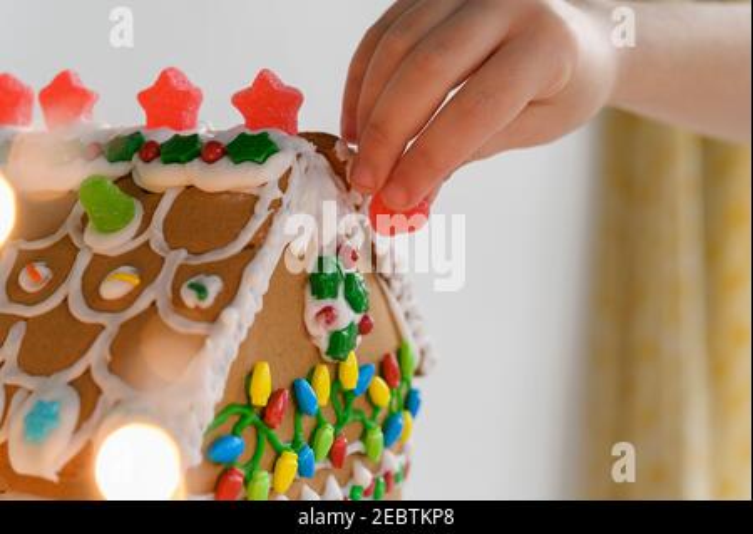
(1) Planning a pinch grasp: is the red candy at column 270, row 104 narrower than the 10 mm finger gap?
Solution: No.
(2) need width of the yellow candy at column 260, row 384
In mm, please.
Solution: Probably around 6 mm.
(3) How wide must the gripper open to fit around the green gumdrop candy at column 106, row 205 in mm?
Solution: Around 14 mm, I'd say.
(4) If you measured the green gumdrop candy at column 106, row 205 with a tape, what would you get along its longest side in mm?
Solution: Roughly 20 mm at its longest.
